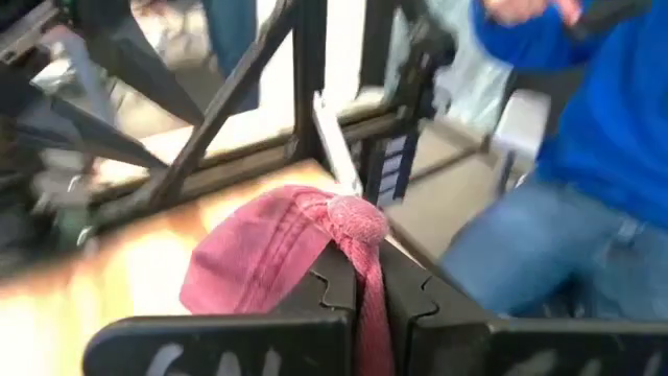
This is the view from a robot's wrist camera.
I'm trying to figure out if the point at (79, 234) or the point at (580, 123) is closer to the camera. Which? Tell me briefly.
Closer: the point at (79, 234)

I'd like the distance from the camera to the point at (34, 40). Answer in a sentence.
Its depth is about 5.9 inches.

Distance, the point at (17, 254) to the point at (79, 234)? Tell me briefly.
Roughly 2.4 inches in a straight line.

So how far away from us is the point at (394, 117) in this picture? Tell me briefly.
Around 25.1 inches.

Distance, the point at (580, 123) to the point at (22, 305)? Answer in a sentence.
It comes to 38.7 inches.

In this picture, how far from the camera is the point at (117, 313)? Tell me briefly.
Looks like 13.3 inches.

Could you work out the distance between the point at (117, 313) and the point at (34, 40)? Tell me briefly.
Estimated: 11.1 inches.

